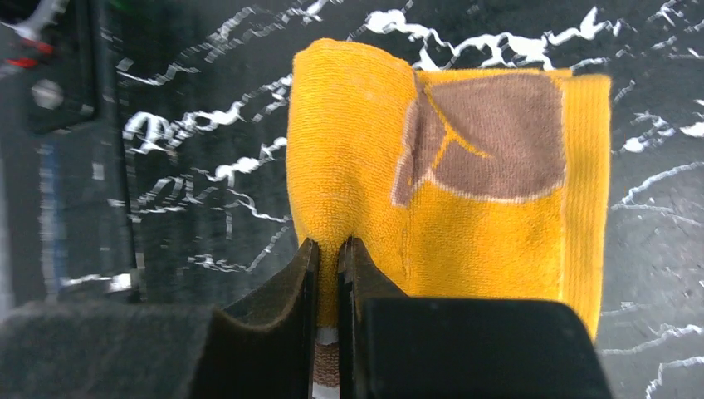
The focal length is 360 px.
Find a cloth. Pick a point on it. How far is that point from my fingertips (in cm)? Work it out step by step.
Where the fingertips would meet: pixel (332, 245), depth ≈ 14.9 cm
Cloth: pixel (448, 161), depth ≈ 16.1 cm
Ahead = object depth - fingertip depth = 16.1 - 14.9 = 1.2 cm
Right of the fingertips ≈ 5.1 cm
Down from the fingertips ≈ -3.6 cm
Straight-line distance = √(ahead² + right² + down²) = √(1.2² + 5.1² + (-3.6)²) = 6.4 cm
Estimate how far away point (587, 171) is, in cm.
14.1
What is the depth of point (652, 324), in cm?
15.1
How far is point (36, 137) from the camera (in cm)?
26.9
